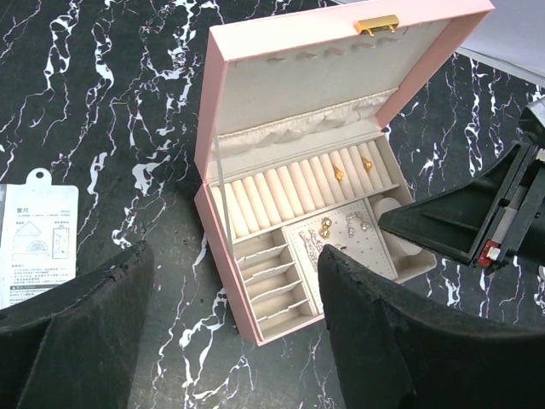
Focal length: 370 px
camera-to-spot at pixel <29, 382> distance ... 0.06 m
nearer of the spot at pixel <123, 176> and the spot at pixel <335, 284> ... The spot at pixel <335, 284>
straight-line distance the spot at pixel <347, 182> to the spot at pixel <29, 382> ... 0.40 m
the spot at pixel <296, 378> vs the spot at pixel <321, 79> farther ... The spot at pixel <296, 378>
